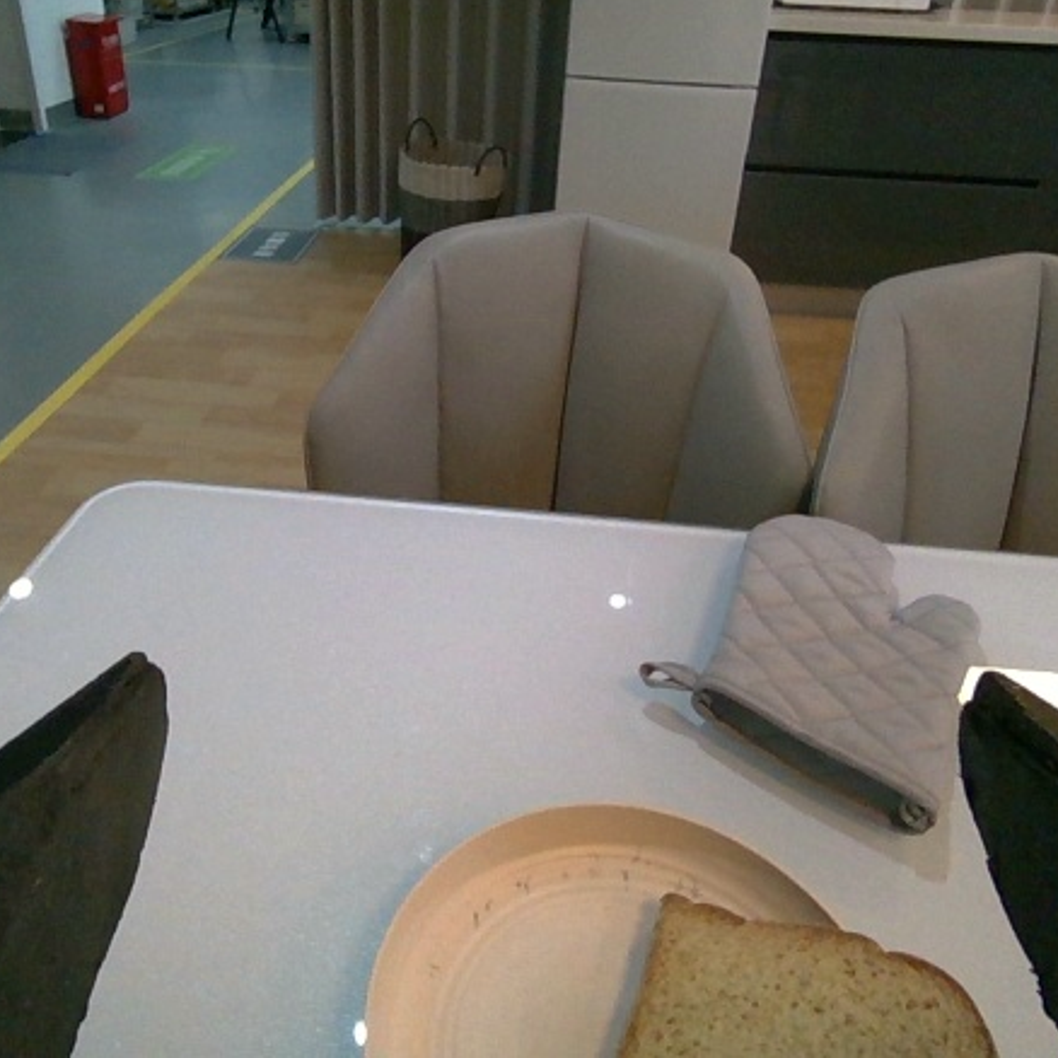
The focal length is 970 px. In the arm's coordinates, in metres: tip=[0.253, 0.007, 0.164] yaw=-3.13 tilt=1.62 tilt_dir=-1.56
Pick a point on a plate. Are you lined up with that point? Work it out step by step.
Plate: pixel (520, 938)
Where the gripper would land, going straight down: below the image
Offset right in the image ~ 0.028 m
Offset up in the image ~ 0.227 m
Image right, in the arm's axes = (cos(yaw), sin(yaw)) = (cos(-3.13), sin(-3.13)) = (-1.000, -0.012)
Image up, in the arm's axes = (-sin(yaw), cos(yaw)) = (0.012, -1.000)
Move = offset right * image right + offset up * image up = 0.028 * (-1.000, -0.012) + 0.227 * (0.012, -1.000) = (-0.025, -0.227) m
Goal = tip + move = (0.253, 0.007) + (-0.025, -0.227) = (0.228, -0.220) m
Distance to move = sqrt((-0.025)**2 + (-0.227)**2) = 0.228 m
Lined up (within 0.02 m)? 0.228 >= 0.02, so no
